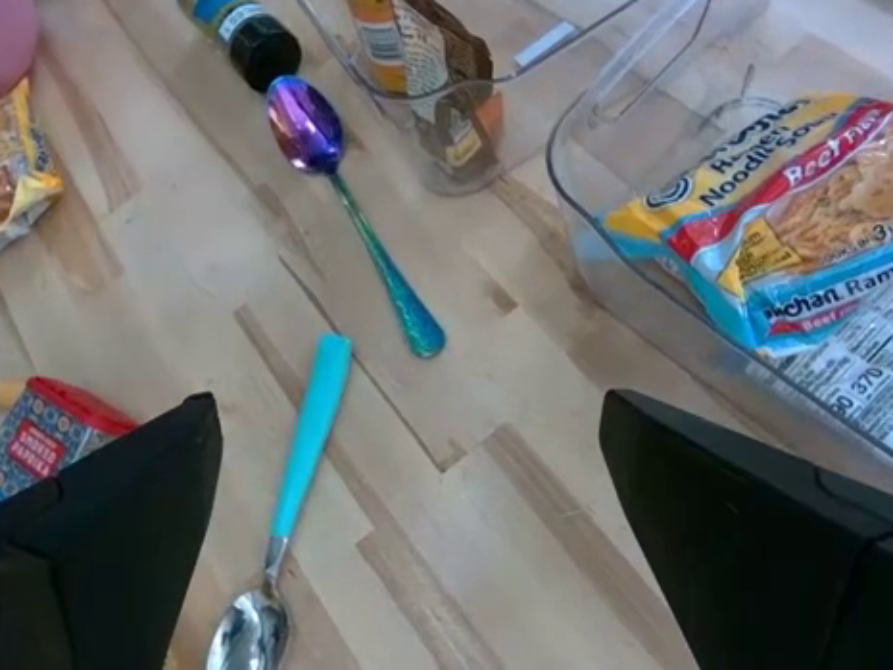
Q1. If you cut out the ramen noodle packet near column 820, row 206 and the black-lidded jar and pasted them in a row reversing their left-to-right order, which would be leftmost, the ramen noodle packet near column 820, row 206 or the black-lidded jar?
A1. The ramen noodle packet

Q2. If the ramen noodle packet near column 820, row 206 were put where the black-lidded jar is and the black-lidded jar where the ramen noodle packet near column 820, row 206 is, would the black-lidded jar be moving toward the camera?
A2. Yes

Q3. To make the centring error on the ramen noodle packet near column 820, row 206 worse, should the camera be rotated left or right?
A3. Left

Q4. Suppose both were swapped for identical balls at the same spots. Which ball would appear tinier, the black-lidded jar or the ramen noodle packet near column 820, row 206?
A4. The black-lidded jar

Q5. Does the right side of the frame lie nearer to the black-lidded jar than the left side does?
A5. No

